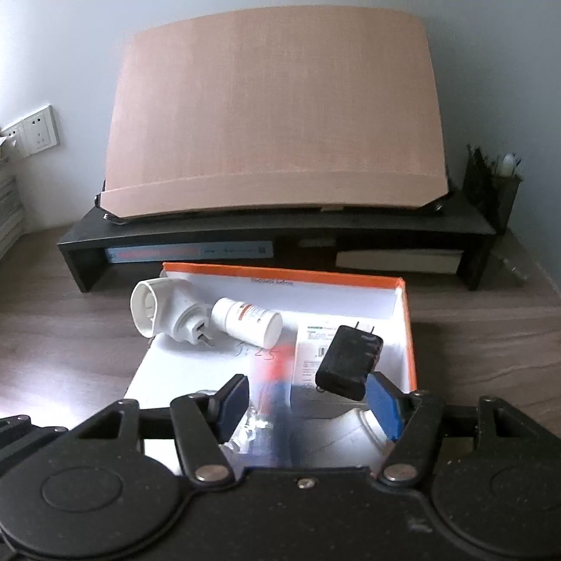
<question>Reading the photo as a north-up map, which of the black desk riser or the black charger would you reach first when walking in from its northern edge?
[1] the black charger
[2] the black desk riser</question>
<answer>2</answer>
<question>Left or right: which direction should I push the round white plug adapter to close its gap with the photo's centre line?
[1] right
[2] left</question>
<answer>1</answer>
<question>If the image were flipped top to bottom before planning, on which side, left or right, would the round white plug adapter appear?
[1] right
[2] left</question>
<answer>2</answer>
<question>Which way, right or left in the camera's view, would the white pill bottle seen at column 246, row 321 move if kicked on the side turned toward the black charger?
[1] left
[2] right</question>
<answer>1</answer>
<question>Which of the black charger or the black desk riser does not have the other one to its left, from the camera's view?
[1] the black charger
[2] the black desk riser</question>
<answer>2</answer>
